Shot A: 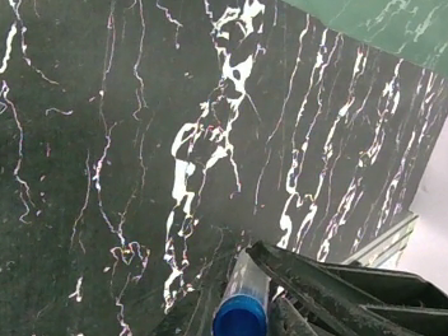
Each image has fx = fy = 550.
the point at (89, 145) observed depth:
9.9 in.
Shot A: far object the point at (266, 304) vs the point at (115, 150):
The point at (115, 150).
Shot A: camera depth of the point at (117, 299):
12.5 in.
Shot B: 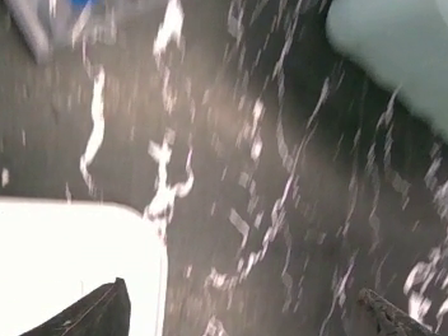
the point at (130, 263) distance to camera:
11.8 in.
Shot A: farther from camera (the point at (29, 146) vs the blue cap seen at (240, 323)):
The point at (29, 146).
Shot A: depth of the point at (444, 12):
7.3 in.
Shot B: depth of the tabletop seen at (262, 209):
13.1 in.
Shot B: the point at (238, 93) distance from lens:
12.8 in.
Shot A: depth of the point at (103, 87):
9.6 in.
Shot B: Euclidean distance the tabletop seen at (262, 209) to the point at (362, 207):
2.7 in.
